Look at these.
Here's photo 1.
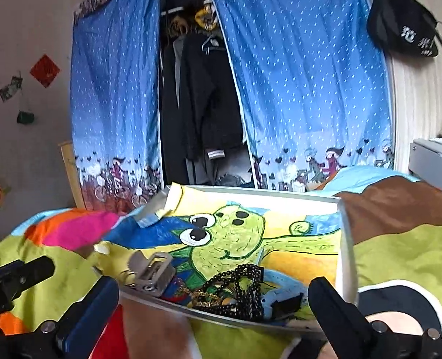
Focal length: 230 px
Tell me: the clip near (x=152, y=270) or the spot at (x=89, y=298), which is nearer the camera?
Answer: spot at (x=89, y=298)
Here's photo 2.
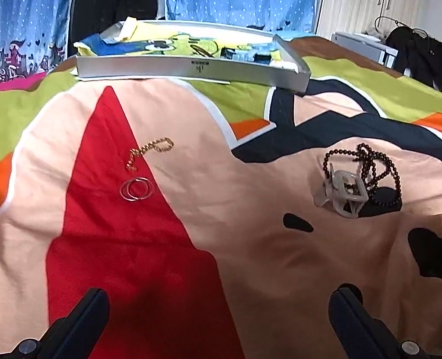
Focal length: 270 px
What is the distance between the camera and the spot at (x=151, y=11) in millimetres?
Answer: 1007
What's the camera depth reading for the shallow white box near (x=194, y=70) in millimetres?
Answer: 349
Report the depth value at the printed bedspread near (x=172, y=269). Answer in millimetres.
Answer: 168
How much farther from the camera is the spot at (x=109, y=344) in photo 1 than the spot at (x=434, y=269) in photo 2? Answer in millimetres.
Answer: 43
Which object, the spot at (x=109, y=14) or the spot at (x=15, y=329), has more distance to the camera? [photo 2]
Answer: spot at (x=109, y=14)
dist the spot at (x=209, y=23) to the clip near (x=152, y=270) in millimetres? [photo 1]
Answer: 1098
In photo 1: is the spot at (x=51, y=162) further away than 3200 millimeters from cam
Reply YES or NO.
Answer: NO
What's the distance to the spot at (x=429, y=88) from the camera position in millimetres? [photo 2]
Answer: 543
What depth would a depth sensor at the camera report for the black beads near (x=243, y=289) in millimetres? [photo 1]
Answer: 235
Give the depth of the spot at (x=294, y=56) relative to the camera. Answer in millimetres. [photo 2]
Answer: 440
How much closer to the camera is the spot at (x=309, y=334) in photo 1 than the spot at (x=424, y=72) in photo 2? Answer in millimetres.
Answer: 568
